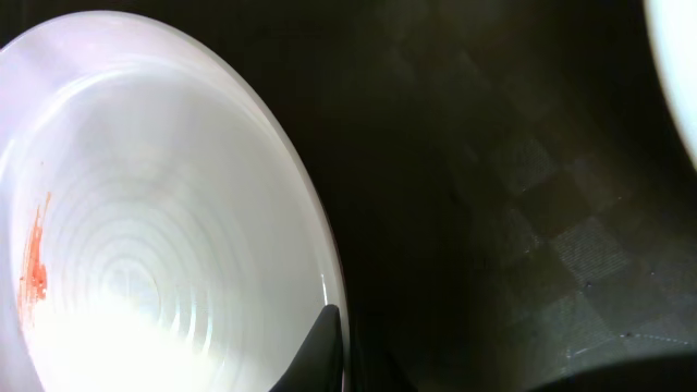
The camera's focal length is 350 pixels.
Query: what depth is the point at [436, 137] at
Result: 94 millimeters.
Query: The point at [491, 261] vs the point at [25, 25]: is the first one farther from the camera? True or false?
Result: False.
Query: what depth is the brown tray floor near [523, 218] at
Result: 87 millimeters.
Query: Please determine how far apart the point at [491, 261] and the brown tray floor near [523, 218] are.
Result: 13 millimeters.
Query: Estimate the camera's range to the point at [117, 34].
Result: 114 millimeters.
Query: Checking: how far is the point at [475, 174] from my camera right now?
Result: 91 millimeters.
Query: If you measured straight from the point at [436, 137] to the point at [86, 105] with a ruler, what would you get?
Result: 126 millimeters.
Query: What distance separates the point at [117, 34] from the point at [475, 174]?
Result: 120 millimeters.
